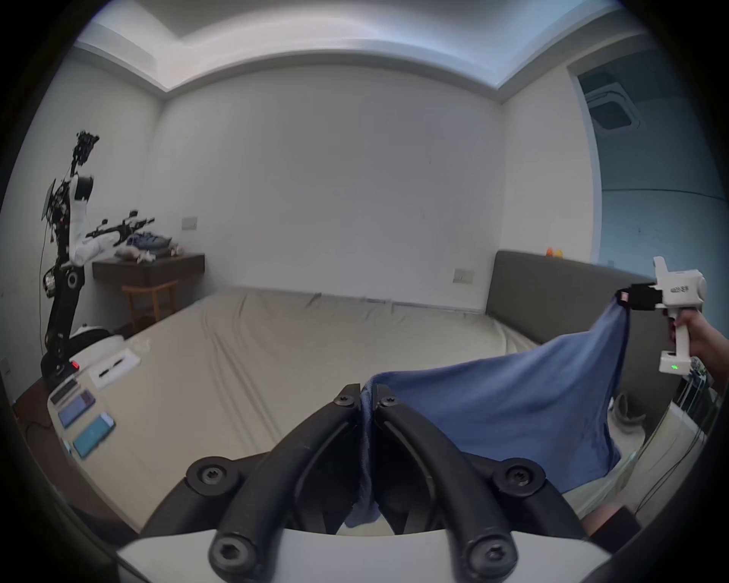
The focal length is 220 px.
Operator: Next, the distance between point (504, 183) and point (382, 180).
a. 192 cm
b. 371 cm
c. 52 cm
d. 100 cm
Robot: d.
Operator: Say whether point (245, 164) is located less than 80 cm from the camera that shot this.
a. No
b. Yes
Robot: a.
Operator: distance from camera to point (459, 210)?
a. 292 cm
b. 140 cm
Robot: b.
